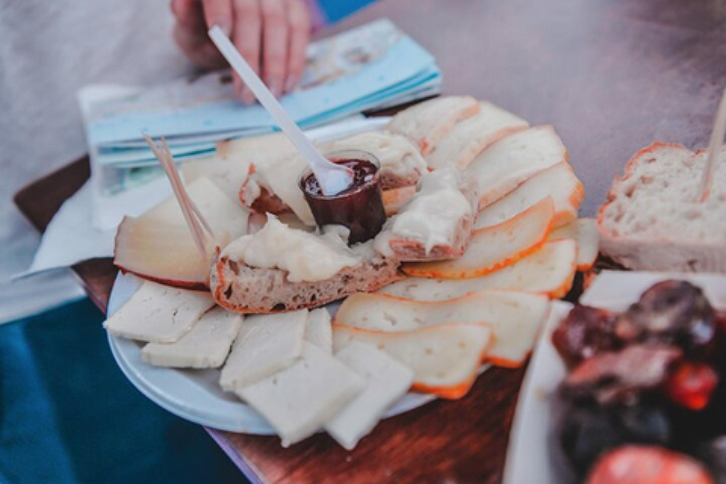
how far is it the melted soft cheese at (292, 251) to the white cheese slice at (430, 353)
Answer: about 9.3 centimeters
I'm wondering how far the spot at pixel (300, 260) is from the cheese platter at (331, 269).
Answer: about 1.6 centimeters
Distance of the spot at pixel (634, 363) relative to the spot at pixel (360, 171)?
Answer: about 20.6 centimeters
